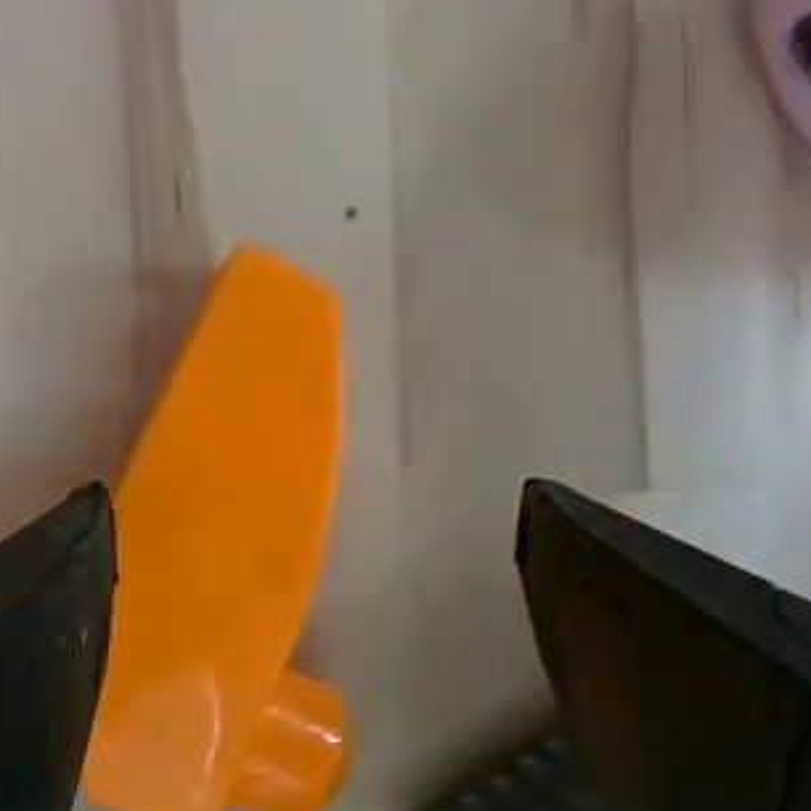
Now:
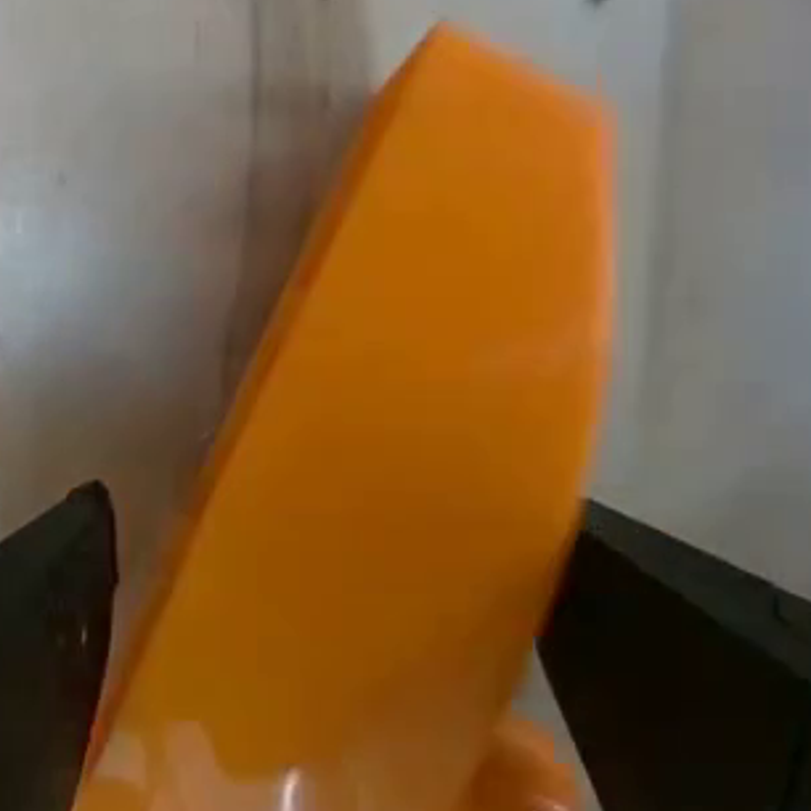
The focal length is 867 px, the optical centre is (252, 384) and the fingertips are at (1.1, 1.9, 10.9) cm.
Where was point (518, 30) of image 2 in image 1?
[301, 234]
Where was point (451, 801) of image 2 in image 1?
[257, 724]
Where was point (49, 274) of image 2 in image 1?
[0, 395]
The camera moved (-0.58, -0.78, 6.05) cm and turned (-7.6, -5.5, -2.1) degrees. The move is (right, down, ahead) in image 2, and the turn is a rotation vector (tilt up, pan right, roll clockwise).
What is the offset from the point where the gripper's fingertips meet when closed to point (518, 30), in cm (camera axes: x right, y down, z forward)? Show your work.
In image 1: (301, 234)
Lens distortion: small
Corrected for the turn = (301, 234) rotated by (7.6, 5.5, 2.1) degrees = (396, 113)
Parallax in x = 396 − 518 = -122 px
Pixels from centre = 396 − 252 = 144 px
Depth = (focal length × move right − pixels from centre × move ahead) ÷ parallax = (867 × (-0.58) − 144 × 6.05) ÷ (-122) = (-502.86 − 871.2) ÷ (-122) = -1374.06 ÷ (-122) = 11.3 cm
Right of the camera = (x − centre x) × depth ÷ focal length = (518 − 252) × 11.3 ÷ 867 = 3.5 cm
Down from the camera = (y − centre y) × depth ÷ focal length = (30 − 384) × 11.3 ÷ 867 = -4.6 cm
From the fingertips = (right, down, depth) − fingertips = (3.5, -4.6, 11.3) − (1.1, 1.9, 10.9) = (2.4, -6.5, 0.4) cm
Between the fingers? no
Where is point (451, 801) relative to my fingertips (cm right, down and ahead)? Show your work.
In image 1: (257, 724)
Lens distortion: small
Corrected for the turn = (257, 724) rotated by (7.6, 5.5, 2.1) degrees = (329, 600)
Parallax in y = 600 − 801 = -201 px
Pixels from centre = 600 − 384 = 216 px
Depth = (focal length × move down − pixels from centre × move ahead) ÷ parallax = (867 × (-0.78) − 216 × 6.05) ÷ (-201) = (-676.26 − 1306.8) ÷ (-201) = -1983.06 ÷ (-201) = 9.9 cm
Right of the camera = (x − centre x) × depth ÷ focal length = (451 − 252) × 9.9 ÷ 867 = 2.3 cm
Down from the camera = (y − centre y) × depth ÷ focal length = (801 − 384) × 9.9 ÷ 867 = 4.8 cm
From the fingertips = (right, down, depth) − fingertips = (2.3, 4.8, 9.9) − (1.1, 1.9, 10.9) = (1.2, 2.9, -1.0) cm
Between the fingers? no
